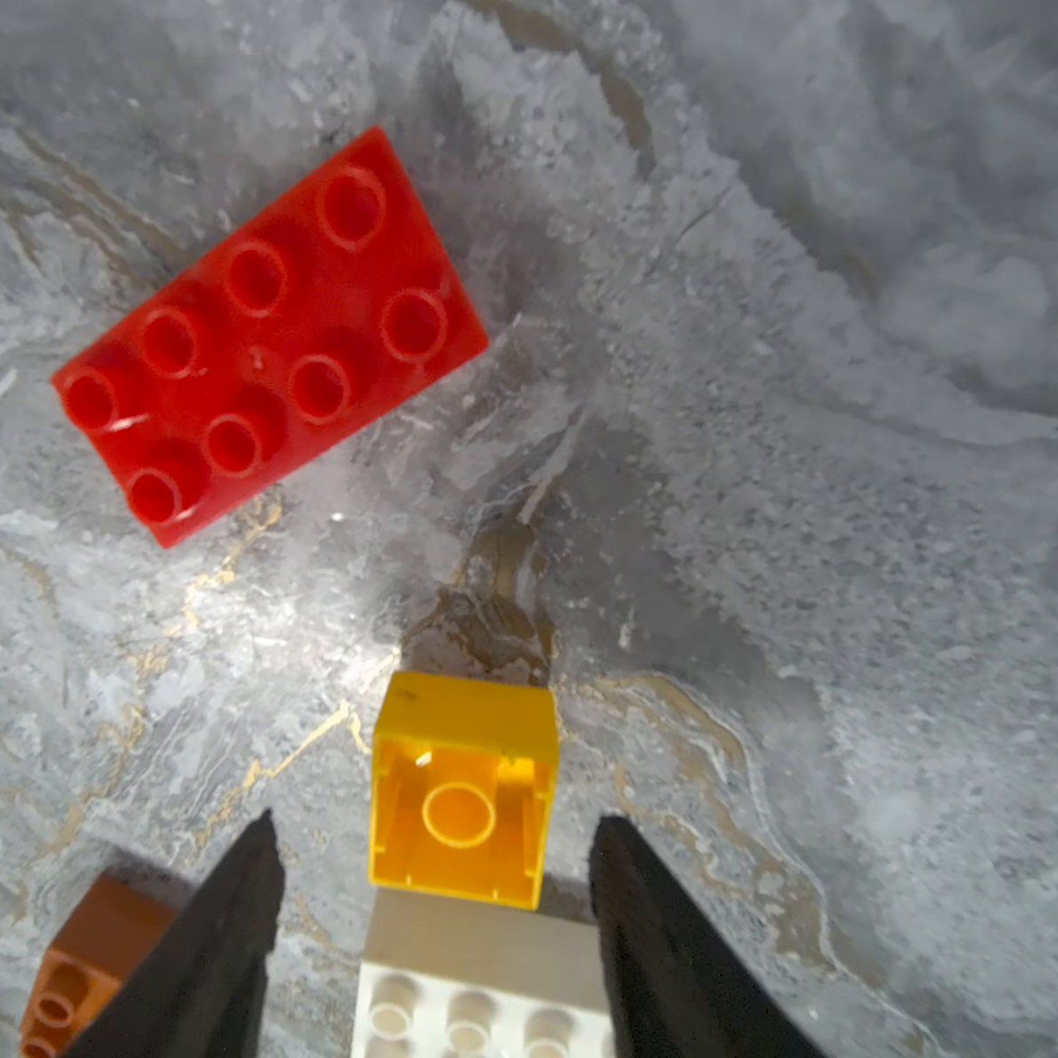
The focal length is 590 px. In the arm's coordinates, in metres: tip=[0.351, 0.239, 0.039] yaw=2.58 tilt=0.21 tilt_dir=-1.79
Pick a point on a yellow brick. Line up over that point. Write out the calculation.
Yellow brick: at (459, 733)
Spot straight below the gripper: (451, 801)
Error right in the image ≈ 0.001 m
Error up in the image ≈ 0.014 m
Image right, in the arm's axes = (cos(yaw), sin(yaw)) = (cos(2.58), sin(2.58)) = (-0.846, 0.533)
Image up, in the arm's axes = (-sin(yaw), cos(yaw)) = (-0.533, -0.846)
Move = error right × image right + error up × image up = 0.001 × (-0.846, 0.533) + 0.014 × (-0.533, -0.846) = (-0.008, -0.011) m
New position = tip + move = (0.351, 0.239) + (-0.008, -0.011) = (0.343, 0.228) m
Distance to move = √((-0.008)² + (-0.011)²) = 0.014 m
Already lined up (within 0.02 m)? 0.014 < 0.02, so yes
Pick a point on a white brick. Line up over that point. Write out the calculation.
White brick: at (482, 981)
Spot straight below the gripper: (451, 801)
Error right in the image ≈ 0.007 m
Error up in the image ≈ -0.044 m
Image right, in the arm's axes = (cos(yaw), sin(yaw)) = (cos(2.58), sin(2.58)) = (-0.846, 0.533)
Image up, in the arm's axes = (-sin(yaw), cos(yaw)) = (-0.533, -0.846)
Move = error right × image right + error up × image up = 0.007 × (-0.846, 0.533) + (-0.044) × (-0.533, -0.846) = (0.018, 0.041) m
New position = tip + move = (0.351, 0.239) + (0.018, 0.041) = (0.369, 0.280) m
Distance to move = √(0.018² + 0.041²) = 0.045 m
Already lined up (within 0.02 m)? 0.045 ≥ 0.02, so no
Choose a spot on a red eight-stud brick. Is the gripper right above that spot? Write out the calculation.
Red eight-stud brick: at (269, 339)
Spot straight below the gripper: (451, 801)
Error right in the image ≈ -0.028 m
Error up in the image ≈ 0.075 m
Image right, in the arm's axes = (cos(yaw), sin(yaw)) = (cos(2.58), sin(2.58)) = (-0.846, 0.533)
Image up, in the arm's axes = (-sin(yaw), cos(yaw)) = (-0.533, -0.846)
Move = error right × image right + error up × image up = -0.028 × (-0.846, 0.533) + 0.075 × (-0.533, -0.846) = (-0.016, -0.078) m
New position = tip + move = (0.351, 0.239) + (-0.016, -0.078) = (0.335, 0.161) m
Distance to move = √((-0.016)² + (-0.078)²) = 0.080 m
Lined up (within 0.02 m)? 0.080 ≥ 0.02, so no
